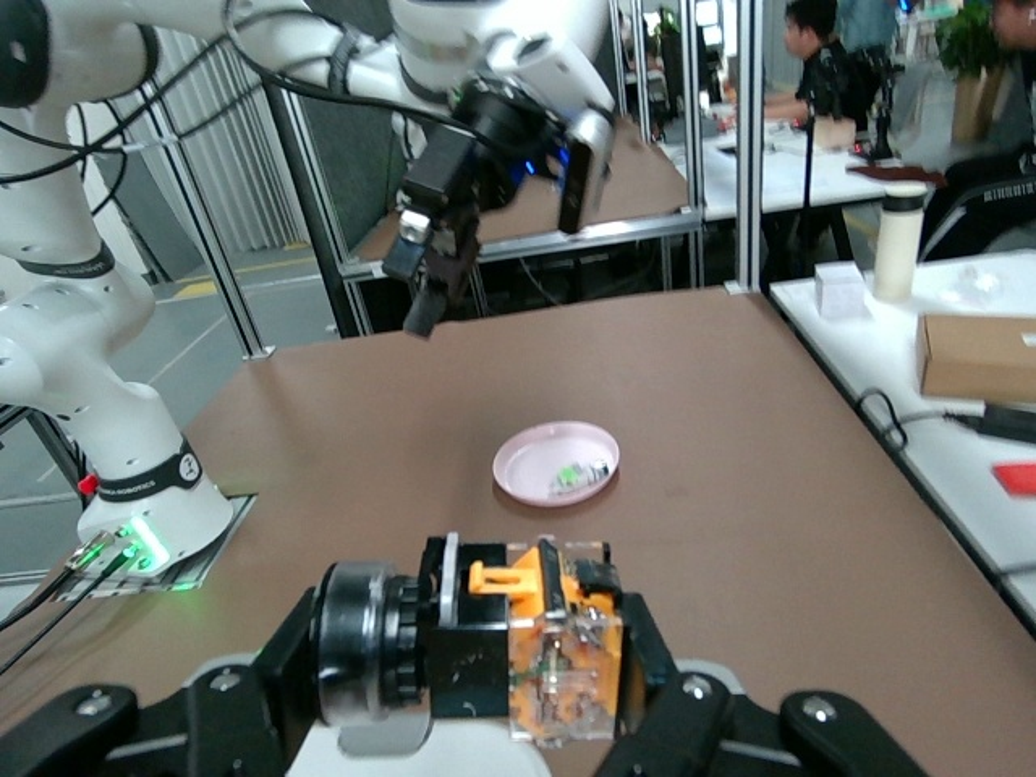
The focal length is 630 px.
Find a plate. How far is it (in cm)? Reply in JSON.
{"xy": [547, 454], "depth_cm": 94.2}
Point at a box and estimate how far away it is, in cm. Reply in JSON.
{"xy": [976, 356], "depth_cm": 89.2}
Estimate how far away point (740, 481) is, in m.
0.835
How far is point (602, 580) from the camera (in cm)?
14.1
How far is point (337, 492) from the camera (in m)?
0.960
